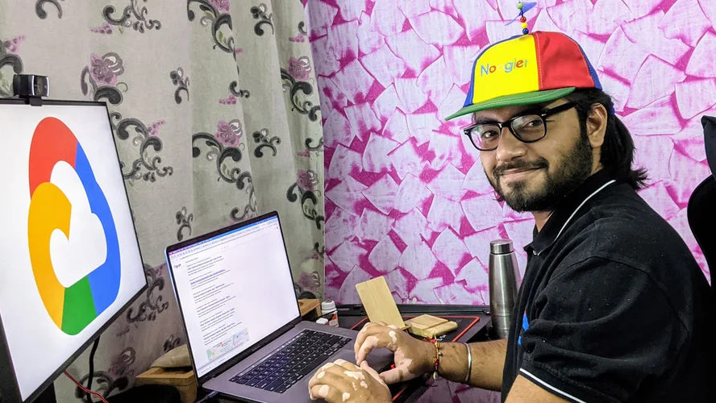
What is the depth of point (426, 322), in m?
1.50
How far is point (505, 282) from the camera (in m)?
1.55
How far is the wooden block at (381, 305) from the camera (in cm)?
150.9
